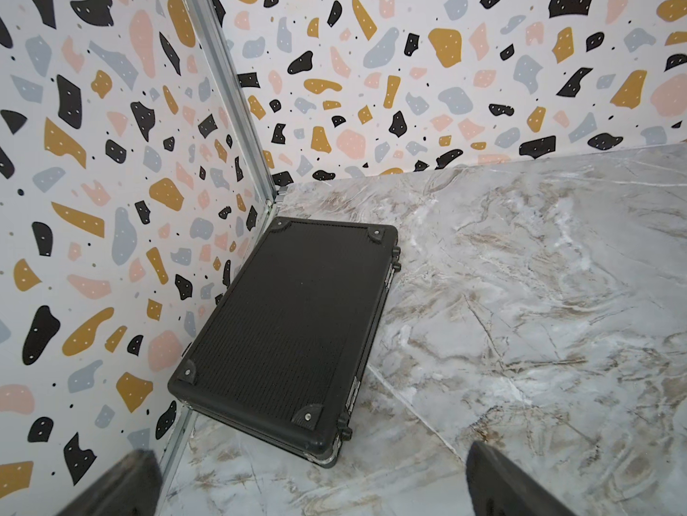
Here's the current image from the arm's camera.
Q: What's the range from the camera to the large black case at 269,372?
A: Roughly 0.346 m from the viewpoint.
